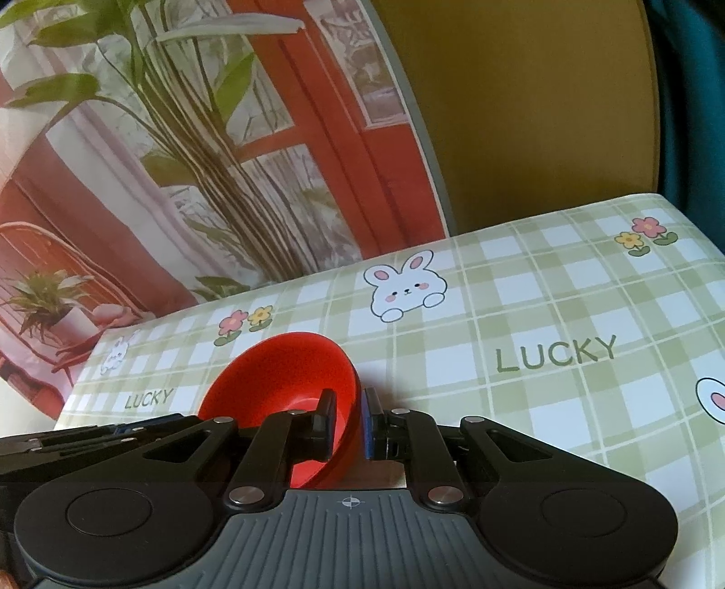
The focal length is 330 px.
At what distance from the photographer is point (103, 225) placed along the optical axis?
38.4cm

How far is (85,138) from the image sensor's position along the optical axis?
27.7 cm

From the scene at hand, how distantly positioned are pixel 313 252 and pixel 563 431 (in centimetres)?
34.8

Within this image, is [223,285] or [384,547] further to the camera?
[223,285]

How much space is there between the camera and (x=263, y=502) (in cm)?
5.3

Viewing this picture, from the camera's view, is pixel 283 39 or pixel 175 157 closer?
pixel 283 39

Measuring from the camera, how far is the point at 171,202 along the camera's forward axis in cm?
37.1

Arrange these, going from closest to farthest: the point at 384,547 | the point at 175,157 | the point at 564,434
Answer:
the point at 384,547 < the point at 564,434 < the point at 175,157

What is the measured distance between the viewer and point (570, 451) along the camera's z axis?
156 millimetres

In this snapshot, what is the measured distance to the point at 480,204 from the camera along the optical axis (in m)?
0.399

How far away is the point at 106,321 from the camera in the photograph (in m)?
0.553

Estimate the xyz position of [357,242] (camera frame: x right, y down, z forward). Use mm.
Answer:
(13, -89, 403)

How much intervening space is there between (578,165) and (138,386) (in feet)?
2.021

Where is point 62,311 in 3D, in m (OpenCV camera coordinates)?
(-0.579, -0.010, 0.511)

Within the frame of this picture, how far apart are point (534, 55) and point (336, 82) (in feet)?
0.713

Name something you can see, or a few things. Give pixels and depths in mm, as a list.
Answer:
- bowl (290, 385): 234 mm

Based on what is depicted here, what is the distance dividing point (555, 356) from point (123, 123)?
47.6cm

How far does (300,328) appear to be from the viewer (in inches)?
13.08
